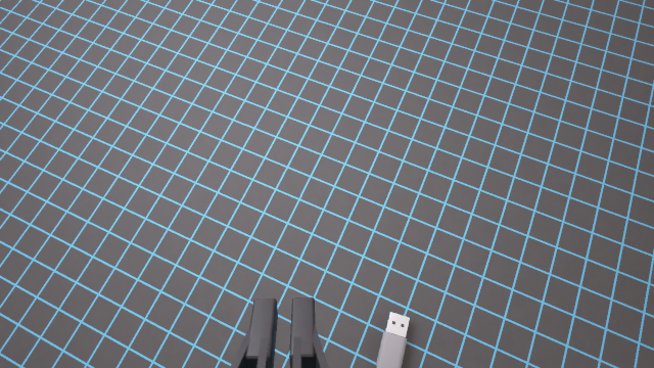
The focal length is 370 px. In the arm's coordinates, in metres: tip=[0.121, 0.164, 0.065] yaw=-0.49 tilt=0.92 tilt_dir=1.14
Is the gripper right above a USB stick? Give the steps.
USB stick: pixel (393, 341)
Spot straight below the gripper: (313, 313)
Error right in the picture: about 0.049 m
Error up in the picture: about -0.018 m
Picture right, in the arm's axes = (cos(yaw), sin(yaw)) = (cos(-0.49), sin(-0.49)) = (0.882, -0.471)
Picture up, in the arm's axes = (-sin(yaw), cos(yaw)) = (0.471, 0.882)
Move = error right * picture right + error up * picture up = 0.049 * (0.882, -0.471) + (-0.018) * (0.471, 0.882) = (0.035, -0.039) m
New position = tip + move = (0.121, 0.164) + (0.035, -0.039) = (0.156, 0.125) m
Length of the move = sqrt(0.035^2 + (-0.039)^2) = 0.052 m
Lined up (within 0.02 m)? 0.052 >= 0.02, so no
